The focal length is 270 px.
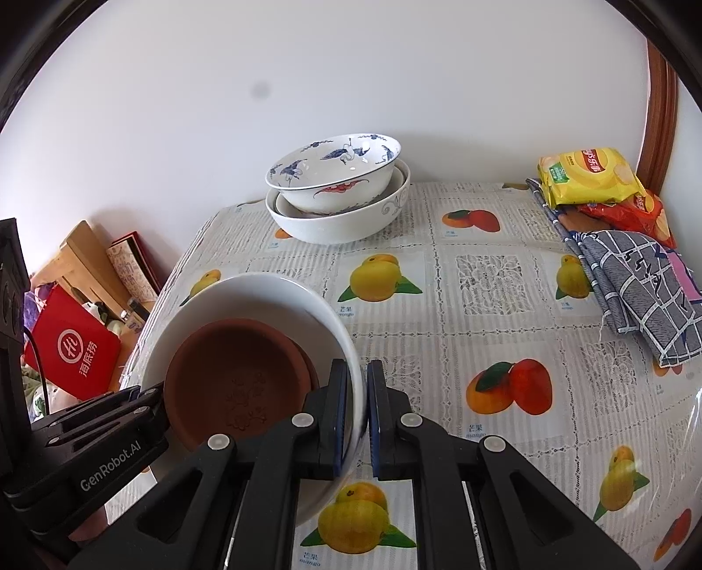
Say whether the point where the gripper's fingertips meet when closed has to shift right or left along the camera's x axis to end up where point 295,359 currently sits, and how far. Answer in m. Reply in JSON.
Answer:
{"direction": "left", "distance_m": 0.028}

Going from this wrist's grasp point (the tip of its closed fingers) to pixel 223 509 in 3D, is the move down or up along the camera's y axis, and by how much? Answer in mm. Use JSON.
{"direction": "down", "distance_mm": 18}

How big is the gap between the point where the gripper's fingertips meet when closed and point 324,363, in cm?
1.9

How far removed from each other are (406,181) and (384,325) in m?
0.176

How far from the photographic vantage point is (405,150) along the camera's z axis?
40.2 cm

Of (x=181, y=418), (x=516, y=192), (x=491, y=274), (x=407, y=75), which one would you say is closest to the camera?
(x=181, y=418)

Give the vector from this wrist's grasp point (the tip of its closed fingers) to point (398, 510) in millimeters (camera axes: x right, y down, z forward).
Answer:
(31, 124, 29)

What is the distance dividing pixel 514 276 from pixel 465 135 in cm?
26.6

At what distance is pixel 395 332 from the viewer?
258mm

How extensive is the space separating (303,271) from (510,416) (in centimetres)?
27.9

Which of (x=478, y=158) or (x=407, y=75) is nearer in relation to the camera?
(x=407, y=75)

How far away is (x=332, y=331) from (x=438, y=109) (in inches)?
16.37

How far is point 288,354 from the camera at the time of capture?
0.388 feet

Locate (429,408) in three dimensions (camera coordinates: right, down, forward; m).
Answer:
(0.060, 0.091, 0.206)

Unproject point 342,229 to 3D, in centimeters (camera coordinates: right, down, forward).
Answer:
(-1.6, -7.9, 29.9)

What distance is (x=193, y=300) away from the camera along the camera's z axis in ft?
0.429

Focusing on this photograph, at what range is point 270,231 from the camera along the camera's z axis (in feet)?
1.325

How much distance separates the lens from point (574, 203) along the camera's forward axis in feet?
0.959

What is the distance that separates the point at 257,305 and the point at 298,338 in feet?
0.095

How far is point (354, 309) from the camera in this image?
283 mm

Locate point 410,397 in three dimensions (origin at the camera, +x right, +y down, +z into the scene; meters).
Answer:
(0.046, 0.083, 0.215)

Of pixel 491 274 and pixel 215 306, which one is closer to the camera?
pixel 215 306

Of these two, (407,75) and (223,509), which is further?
(407,75)

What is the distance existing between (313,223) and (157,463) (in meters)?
0.262

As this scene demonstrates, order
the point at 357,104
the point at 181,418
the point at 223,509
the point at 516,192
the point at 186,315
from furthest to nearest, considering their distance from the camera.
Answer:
the point at 516,192
the point at 357,104
the point at 186,315
the point at 181,418
the point at 223,509

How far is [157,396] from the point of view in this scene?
102 millimetres

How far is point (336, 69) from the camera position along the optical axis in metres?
0.305
